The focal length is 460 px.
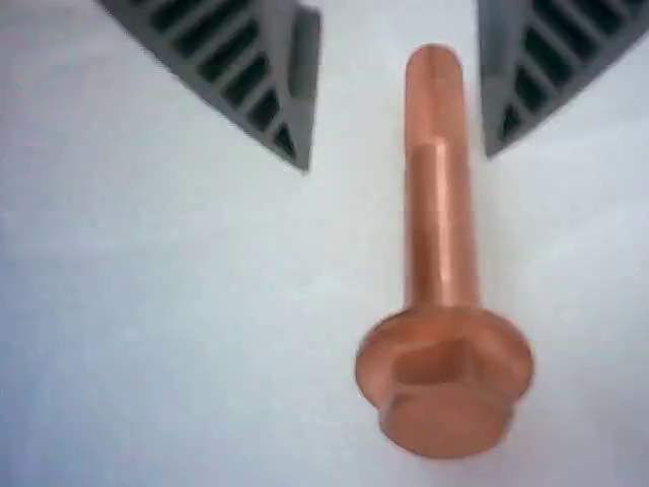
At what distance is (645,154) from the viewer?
13.6 centimetres

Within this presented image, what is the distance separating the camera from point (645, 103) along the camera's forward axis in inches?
4.88
